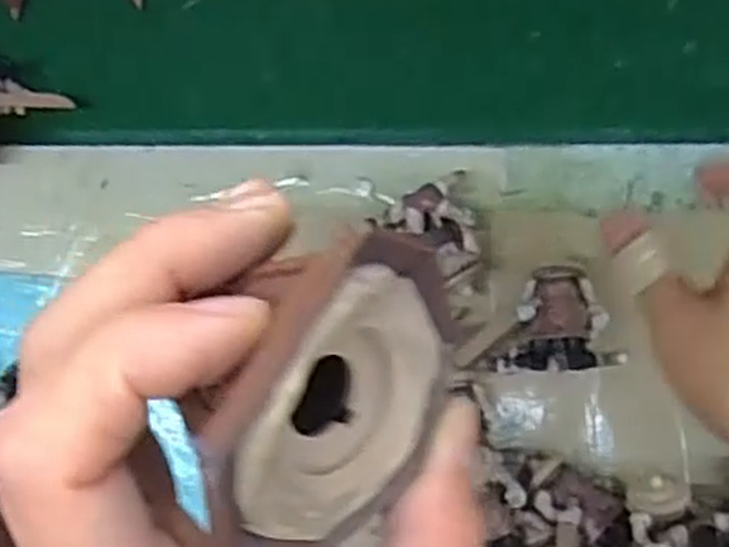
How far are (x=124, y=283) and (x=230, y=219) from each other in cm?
2.1

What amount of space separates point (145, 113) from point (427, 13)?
167 millimetres

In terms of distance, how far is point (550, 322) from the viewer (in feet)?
1.57

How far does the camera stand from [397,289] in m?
0.17

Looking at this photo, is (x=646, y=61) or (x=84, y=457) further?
(x=646, y=61)

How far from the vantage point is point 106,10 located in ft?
1.81

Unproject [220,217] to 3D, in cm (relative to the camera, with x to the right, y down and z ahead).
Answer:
(-2.4, -0.9, 16.2)

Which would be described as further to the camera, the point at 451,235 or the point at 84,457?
the point at 451,235

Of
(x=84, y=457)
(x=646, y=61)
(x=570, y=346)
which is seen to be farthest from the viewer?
(x=646, y=61)

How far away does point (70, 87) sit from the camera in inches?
21.67

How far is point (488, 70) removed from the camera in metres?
0.54

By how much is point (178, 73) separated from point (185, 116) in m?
0.02

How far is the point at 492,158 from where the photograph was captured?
1.721 ft

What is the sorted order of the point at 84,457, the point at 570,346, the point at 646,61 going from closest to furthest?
the point at 84,457
the point at 570,346
the point at 646,61

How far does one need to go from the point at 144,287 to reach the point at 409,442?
0.06 metres

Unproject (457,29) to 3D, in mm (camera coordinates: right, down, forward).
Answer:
(49, -131, 536)

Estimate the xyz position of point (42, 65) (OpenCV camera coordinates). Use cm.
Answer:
(-18.6, -12.0, 55.1)

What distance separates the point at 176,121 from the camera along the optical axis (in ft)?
1.81

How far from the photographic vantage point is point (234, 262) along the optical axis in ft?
0.54

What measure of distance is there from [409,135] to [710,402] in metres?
0.27

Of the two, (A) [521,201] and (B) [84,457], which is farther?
(A) [521,201]

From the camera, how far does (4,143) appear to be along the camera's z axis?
0.55 m

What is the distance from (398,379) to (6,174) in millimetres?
431
